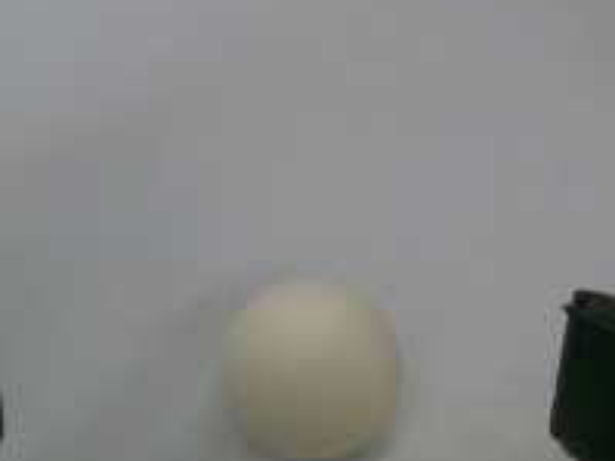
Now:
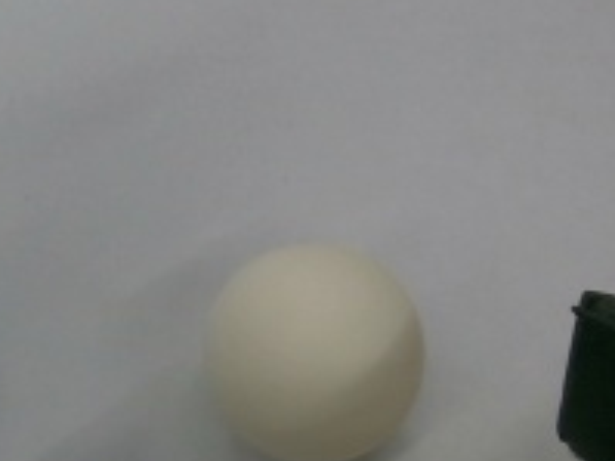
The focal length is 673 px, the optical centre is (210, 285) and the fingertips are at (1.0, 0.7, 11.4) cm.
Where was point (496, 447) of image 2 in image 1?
[473, 449]
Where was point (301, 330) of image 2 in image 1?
[301, 347]
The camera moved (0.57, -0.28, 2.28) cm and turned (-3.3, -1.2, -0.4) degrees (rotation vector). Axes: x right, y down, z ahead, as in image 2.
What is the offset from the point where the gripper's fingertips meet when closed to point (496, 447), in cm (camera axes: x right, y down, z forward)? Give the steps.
Match in image 1: (473, 449)
Lens distortion: small
With the camera's turn undone = (473, 449) rotated by (3.3, 1.2, 0.4) degrees = (485, 412)
Disparity in y = 412 - 447 = -35 px
Pixels from centre = 412 - 285 = 127 px
Depth = (focal length * move down - pixels from centre * move ahead) / disparity = (673 * (-0.28) - 127 * 2.28) / (-35) = (-188.44 - 289.56) / (-35) = -478 / (-35) = 13.7 cm
Right of the camera = (x - centre x) * depth / focal length = (496 - 210) * 13.7 / 673 = 5.8 cm
Down from the camera = (y - centre y) * depth / focal length = (447 - 285) * 13.7 / 673 = 3.3 cm
Offset = (right, down, depth) - fingertips = (5.8, 3.3, 13.7) - (1.0, 0.7, 11.4) = (4.8, 2.6, 2.3) cm
Is that point where the fingertips would close? no
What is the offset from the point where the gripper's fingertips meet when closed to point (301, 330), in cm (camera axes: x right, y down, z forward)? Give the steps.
Match in image 1: (301, 347)
Lens distortion: small
With the camera's turn undone = (301, 347) rotated by (3.3, 1.2, 0.4) degrees = (315, 309)
Disparity in y = 309 - 330 = -21 px
Pixels from centre = 309 - 285 = 24 px
Depth = (focal length * move down - pixels from centre * move ahead) / disparity = (673 * (-0.28) - 24 * 2.28) / (-21) = (-188.44 - 54.72) / (-21) = -243.16 / (-21) = 11.6 cm
Right of the camera = (x - centre x) * depth / focal length = (301 - 210) * 11.6 / 673 = 1.6 cm
Down from the camera = (y - centre y) * depth / focal length = (330 - 285) * 11.6 / 673 = 0.8 cm
Offset = (right, down, depth) - fingertips = (1.6, 0.8, 11.6) - (1.0, 0.7, 11.4) = (0.6, 0.1, 0.2) cm
Is that point where the fingertips would close? yes
